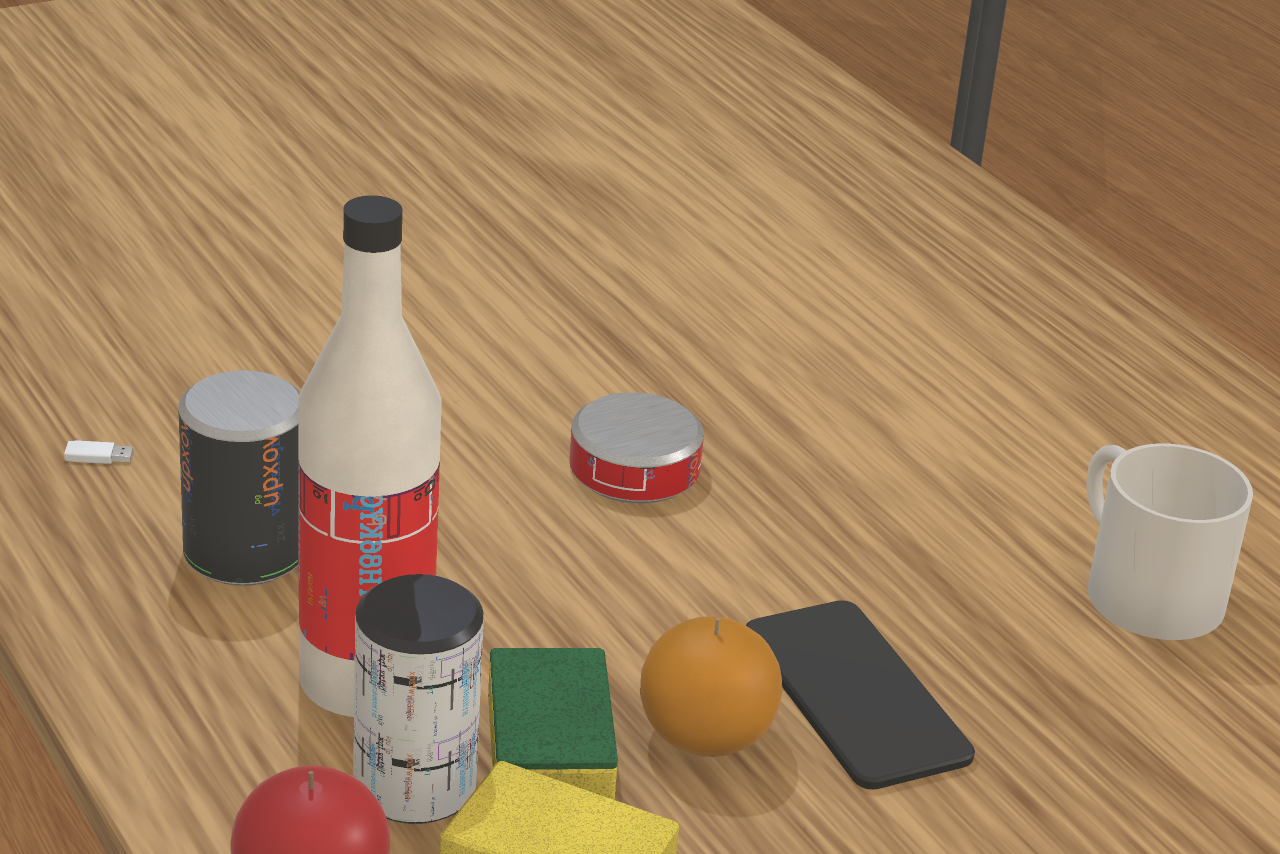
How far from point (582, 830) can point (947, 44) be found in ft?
9.18

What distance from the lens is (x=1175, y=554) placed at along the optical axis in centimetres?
152.8

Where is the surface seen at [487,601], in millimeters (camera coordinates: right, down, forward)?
(-91, 104, 1547)

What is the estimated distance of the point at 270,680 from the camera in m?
1.47

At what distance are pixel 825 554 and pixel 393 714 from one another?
0.38m

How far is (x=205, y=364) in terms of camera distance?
1749 millimetres

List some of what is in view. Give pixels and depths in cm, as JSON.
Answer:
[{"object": "can", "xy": [417, 696], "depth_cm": 132.5}, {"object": "mug", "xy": [1161, 552], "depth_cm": 152.9}]

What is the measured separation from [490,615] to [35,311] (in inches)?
18.09

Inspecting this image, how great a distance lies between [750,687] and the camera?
140.1 cm

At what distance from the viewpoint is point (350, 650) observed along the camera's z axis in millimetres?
1423

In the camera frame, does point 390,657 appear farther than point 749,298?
No

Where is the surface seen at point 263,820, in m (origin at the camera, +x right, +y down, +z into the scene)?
(-0.185, 0.194, 1.274)

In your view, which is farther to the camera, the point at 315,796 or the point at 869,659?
the point at 869,659

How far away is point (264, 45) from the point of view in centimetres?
218.1

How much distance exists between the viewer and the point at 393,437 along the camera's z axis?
1.35 meters

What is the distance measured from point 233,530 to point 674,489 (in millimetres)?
290

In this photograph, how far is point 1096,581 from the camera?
5.180 ft

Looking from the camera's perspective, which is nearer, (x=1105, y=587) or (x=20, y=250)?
(x=1105, y=587)
